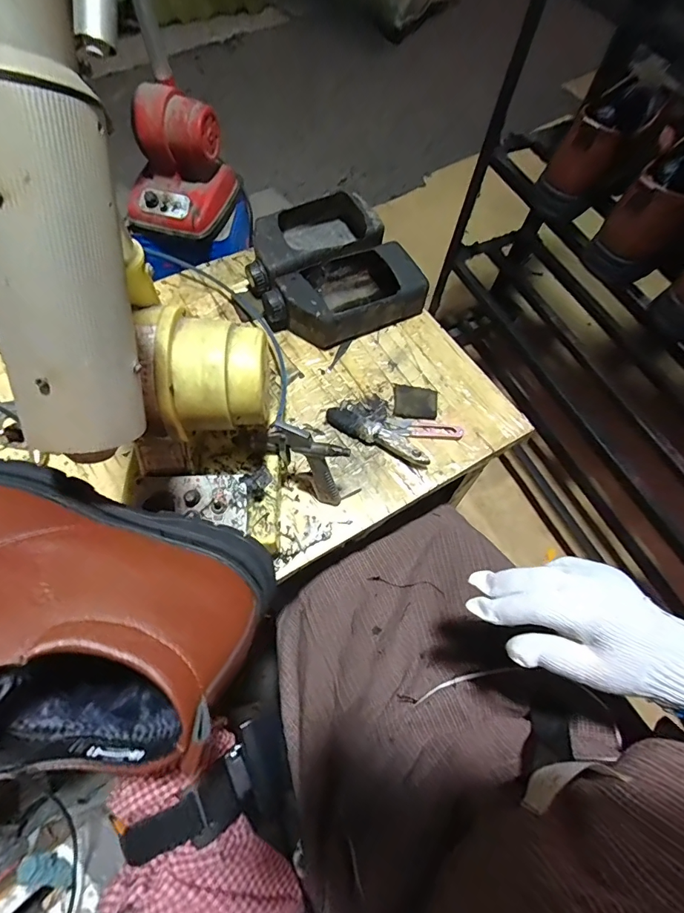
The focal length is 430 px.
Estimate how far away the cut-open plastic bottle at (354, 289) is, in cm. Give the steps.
Endpoints: (268, 323), (422, 272)
Actual size ≈ 24.1 cm
Size in the image = √((422 - 268)² + (323 - 272)²) = 162 px
Distance from the camera = focal length · actual size / size in the image = 430 · 24.1 / 162 = 64.0 cm
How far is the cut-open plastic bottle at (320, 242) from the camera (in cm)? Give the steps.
Endpoints: (246, 272), (378, 215)
Actual size ≈ 22.7 cm
Size in the image = √((378 - 246)² + (272 - 215)²) = 144 px
Distance from the camera = focal length · actual size / size in the image = 430 · 22.7 / 144 = 67.8 cm
